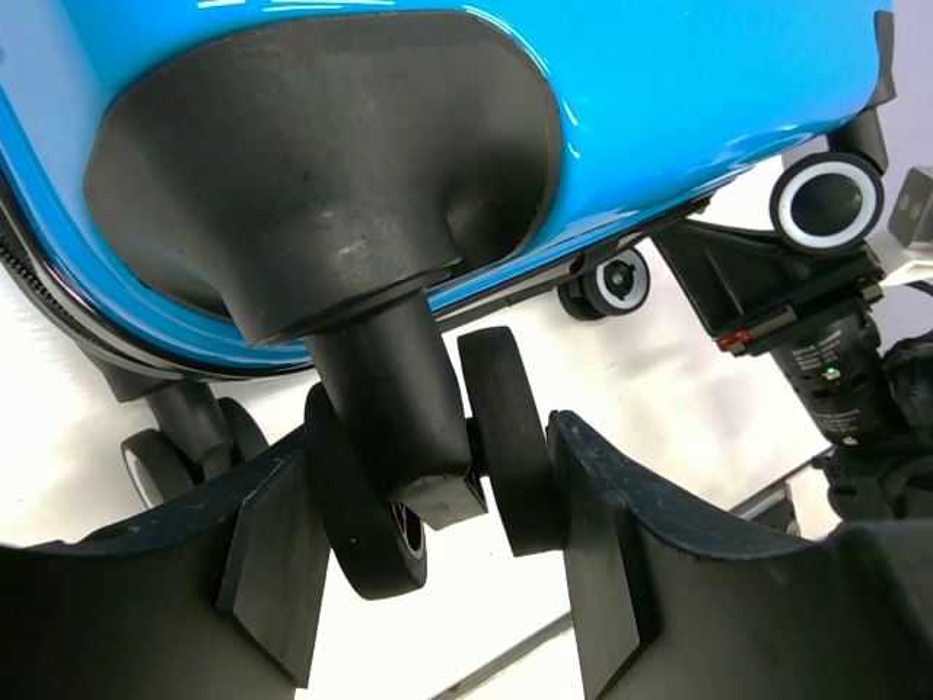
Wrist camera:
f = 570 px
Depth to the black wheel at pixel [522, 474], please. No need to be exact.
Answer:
0.11 meters
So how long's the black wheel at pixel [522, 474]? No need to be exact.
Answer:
0.05 meters
